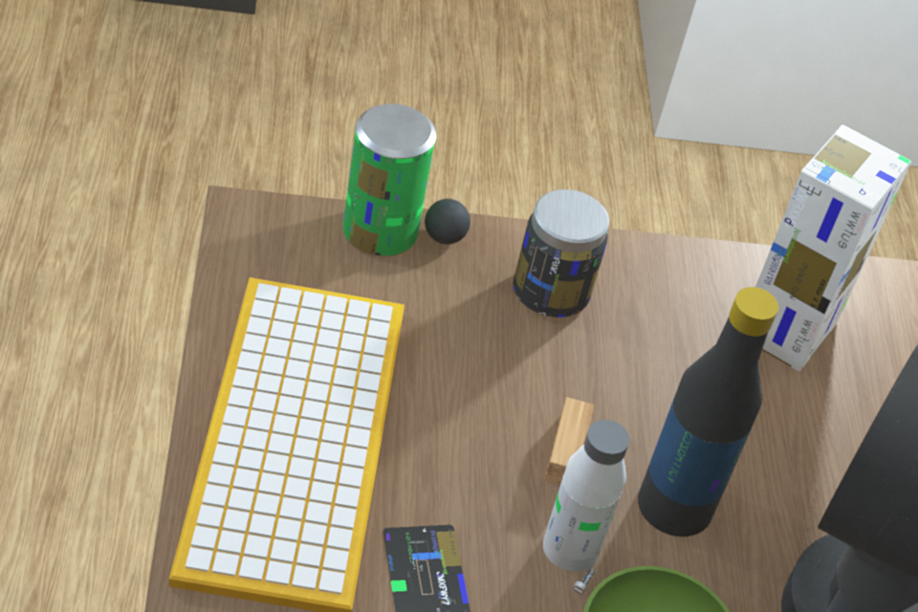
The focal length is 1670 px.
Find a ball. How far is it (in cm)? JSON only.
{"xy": [448, 221], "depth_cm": 143.2}
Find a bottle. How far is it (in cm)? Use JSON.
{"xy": [709, 422], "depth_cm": 118.4}
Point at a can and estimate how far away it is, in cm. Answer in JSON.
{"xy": [387, 179], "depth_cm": 136.8}
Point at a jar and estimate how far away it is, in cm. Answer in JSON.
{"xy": [561, 253], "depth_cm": 136.2}
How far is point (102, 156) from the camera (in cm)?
238.2
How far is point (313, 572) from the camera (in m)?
1.190
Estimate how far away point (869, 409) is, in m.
1.401
